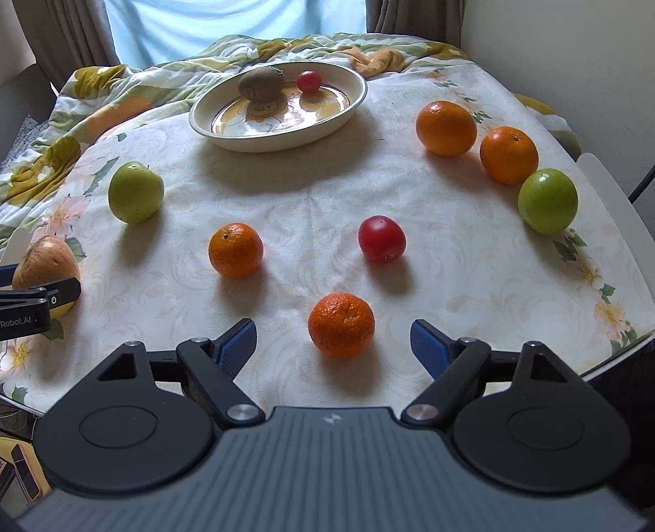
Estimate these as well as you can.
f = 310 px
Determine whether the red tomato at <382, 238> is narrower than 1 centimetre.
No
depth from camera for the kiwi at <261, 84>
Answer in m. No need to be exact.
0.31 metres
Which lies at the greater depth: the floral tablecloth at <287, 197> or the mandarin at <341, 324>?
The floral tablecloth
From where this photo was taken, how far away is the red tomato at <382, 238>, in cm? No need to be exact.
19 centimetres
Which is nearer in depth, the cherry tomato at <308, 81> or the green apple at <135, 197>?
The green apple
